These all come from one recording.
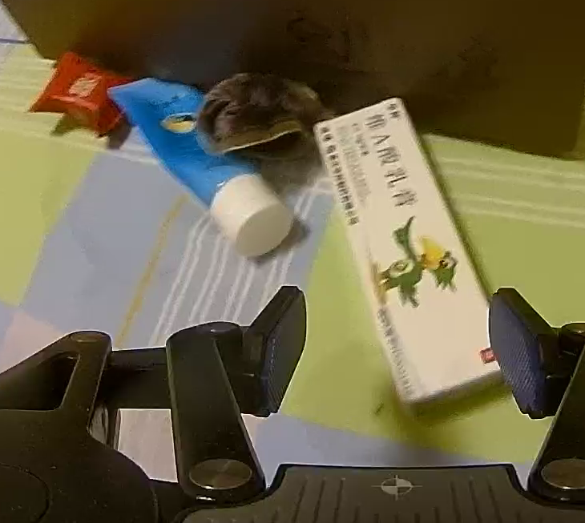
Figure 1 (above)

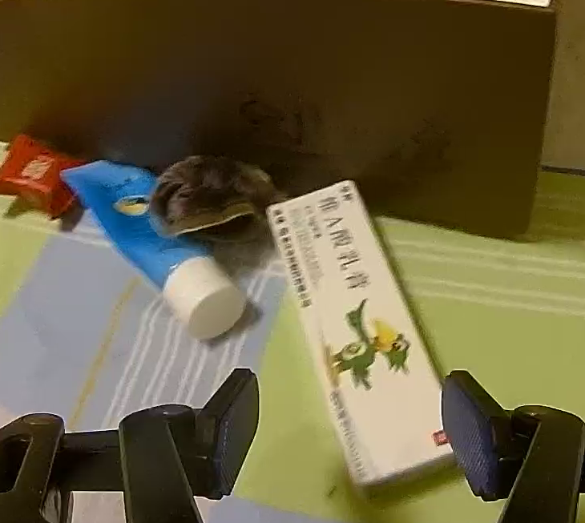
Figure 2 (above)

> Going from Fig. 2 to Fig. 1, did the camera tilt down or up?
Down
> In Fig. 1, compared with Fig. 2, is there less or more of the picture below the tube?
More
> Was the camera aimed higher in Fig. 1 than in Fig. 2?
No
